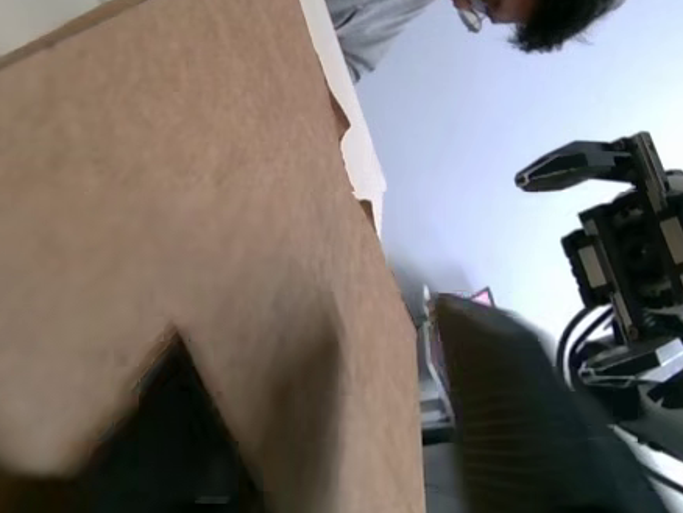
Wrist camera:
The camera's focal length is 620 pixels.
Relative to point (145, 13), point (551, 13) is further back by 0.807m.
Point (677, 287) appears at a camera distance of 0.267m.
From the look of it, point (671, 201) is 0.269m from the camera.
